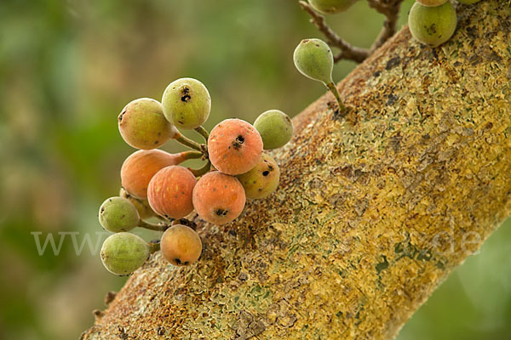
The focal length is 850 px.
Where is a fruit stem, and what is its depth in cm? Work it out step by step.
Pixel: (337, 97)
Endpoints: (330, 82), (344, 114)
Size in pixels = √((344 - 330)² + (114 - 82)²) = 35 px
Physical size ≈ 1.9 cm
Depth = focal length × physical size / size in pixels = 850 × 1.9 / 35 = 46.1 cm
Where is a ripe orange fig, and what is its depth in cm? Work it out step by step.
Pixel: (145, 169)
Endpoints: (123, 185), (181, 154)
Size in pixels = √((181 - 123)² + (185 - 154)²) = 66 px
Physical size ≈ 3.6 cm
Depth = focal length × physical size / size in pixels = 850 × 3.6 / 66 = 46.4 cm
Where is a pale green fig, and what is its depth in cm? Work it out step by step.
Pixel: (186, 103)
Endpoints: (179, 79), (194, 127)
Size in pixels = √((194 - 179)² + (127 - 79)²) = 50 px
Physical size ≈ 2.6 cm
Depth = focal length × physical size / size in pixels = 850 × 2.6 / 50 = 44.2 cm
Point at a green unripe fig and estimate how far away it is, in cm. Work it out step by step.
Pixel: (145, 124)
Endpoints: (122, 110), (169, 138)
Size in pixels = √((169 - 122)² + (138 - 110)²) = 55 px
Physical size ≈ 2.9 cm
Depth = focal length × physical size / size in pixels = 850 × 2.9 / 55 = 44.8 cm
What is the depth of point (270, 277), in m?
0.446
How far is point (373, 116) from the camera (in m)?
0.462
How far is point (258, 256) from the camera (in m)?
0.452
